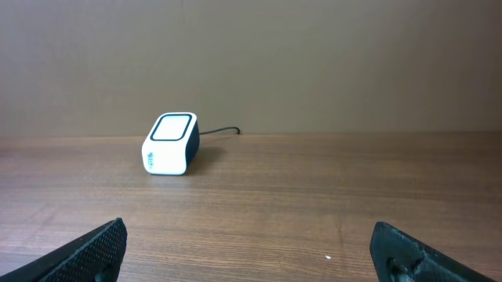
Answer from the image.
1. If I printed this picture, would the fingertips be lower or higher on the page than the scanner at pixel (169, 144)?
lower
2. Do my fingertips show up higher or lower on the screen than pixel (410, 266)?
higher
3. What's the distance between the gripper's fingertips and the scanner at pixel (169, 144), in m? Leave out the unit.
0.409
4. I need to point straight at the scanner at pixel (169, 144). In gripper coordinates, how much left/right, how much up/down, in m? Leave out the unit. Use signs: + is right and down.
[-0.150, 0.134]
